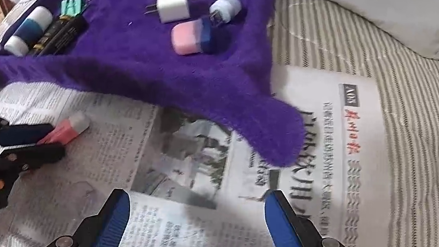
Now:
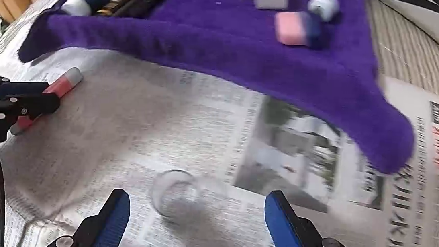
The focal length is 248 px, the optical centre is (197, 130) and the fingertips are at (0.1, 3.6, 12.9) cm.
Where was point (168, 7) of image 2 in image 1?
[89, 34]
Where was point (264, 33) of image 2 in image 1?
[165, 46]
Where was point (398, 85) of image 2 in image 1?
[303, 73]
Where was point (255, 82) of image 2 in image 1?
[149, 96]
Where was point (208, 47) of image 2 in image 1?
[108, 72]
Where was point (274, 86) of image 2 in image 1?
[165, 98]
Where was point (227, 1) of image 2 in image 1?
[140, 19]
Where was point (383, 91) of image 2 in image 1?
[280, 85]
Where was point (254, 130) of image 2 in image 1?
[149, 140]
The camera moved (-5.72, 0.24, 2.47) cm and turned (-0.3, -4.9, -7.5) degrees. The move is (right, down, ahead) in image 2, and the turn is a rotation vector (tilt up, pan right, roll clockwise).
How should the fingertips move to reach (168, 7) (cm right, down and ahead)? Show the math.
In image 1: (89, 34)
Lens distortion: too large to triangulate
Depth ≈ 23.5 cm
Right of the camera ≈ -3.1 cm
Down from the camera ≈ -12.8 cm
From the fingertips = (right, down, depth) - fingertips = (-3.1, -12.8, 23.5) - (0.1, 3.6, 12.9) = (-3.2, -16.4, 10.6) cm
Between the fingers? no
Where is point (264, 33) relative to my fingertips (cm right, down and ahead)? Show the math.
In image 1: (165, 46)
Lens distortion: too large to triangulate
Depth ≈ 19.5 cm
Right of the camera ≈ 5.7 cm
Down from the camera ≈ -8.3 cm
From the fingertips = (right, down, depth) - fingertips = (5.7, -8.3, 19.5) - (0.1, 3.6, 12.9) = (5.6, -11.9, 6.6) cm
Between the fingers? no
